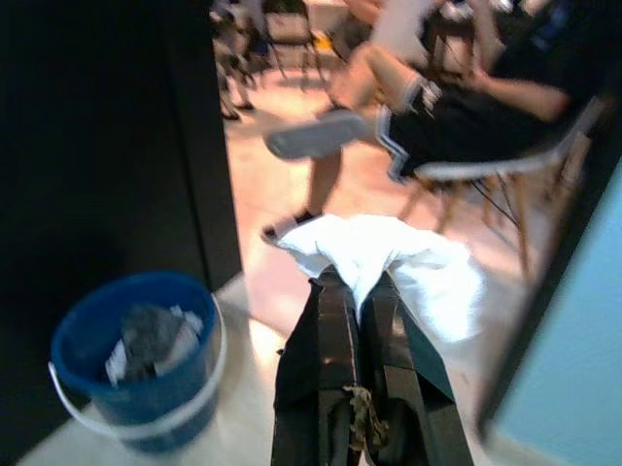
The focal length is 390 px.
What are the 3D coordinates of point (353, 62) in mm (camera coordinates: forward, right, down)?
(1291, 140, -541)

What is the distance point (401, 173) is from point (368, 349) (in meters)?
1.113

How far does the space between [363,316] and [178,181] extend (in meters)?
0.929

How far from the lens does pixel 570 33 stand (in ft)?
3.076

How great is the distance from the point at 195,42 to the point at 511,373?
3.087 ft

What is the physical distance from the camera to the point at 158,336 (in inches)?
32.34

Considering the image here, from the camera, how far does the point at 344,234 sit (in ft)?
0.330

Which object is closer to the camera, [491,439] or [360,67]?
[491,439]

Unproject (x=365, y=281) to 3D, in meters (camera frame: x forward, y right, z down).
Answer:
(0.085, 0.012, 0.011)

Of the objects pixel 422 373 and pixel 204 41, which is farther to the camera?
pixel 204 41

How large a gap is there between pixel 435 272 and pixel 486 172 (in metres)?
1.093

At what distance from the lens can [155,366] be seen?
76.5cm

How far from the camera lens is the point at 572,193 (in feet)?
1.873

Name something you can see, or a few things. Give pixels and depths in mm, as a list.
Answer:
- white tissue (384, 255): 92 mm

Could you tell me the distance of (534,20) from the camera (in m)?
1.038

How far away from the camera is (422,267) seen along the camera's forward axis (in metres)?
0.107

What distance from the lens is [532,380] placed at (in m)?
0.702

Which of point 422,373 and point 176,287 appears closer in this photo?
point 422,373
